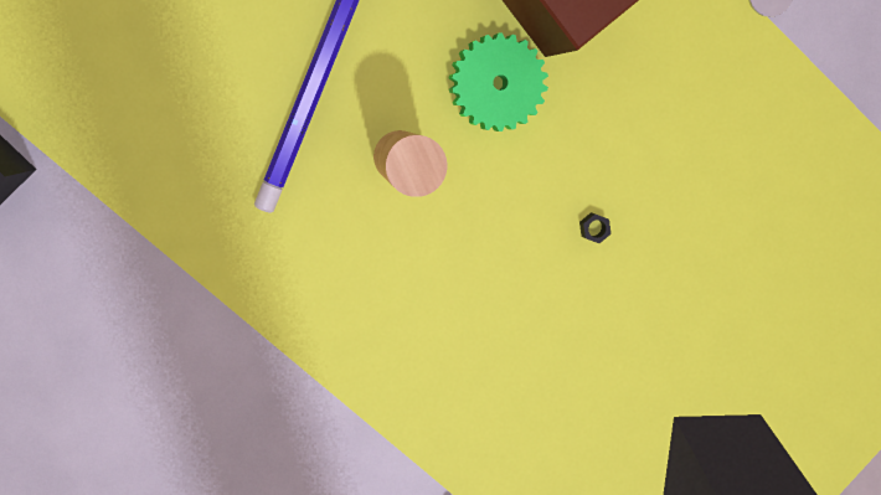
### Operator check: the nut seen at <603, 230> left or right of TCP?
Right.

### Move the jaws to point at the spot at <427, 31>: how far each way?
Right: 1.5 in, up: 0.2 in.

### Is the cylinder seen at <411, 163> left or right of the gripper, and by how much?
Right: 1.0 in.

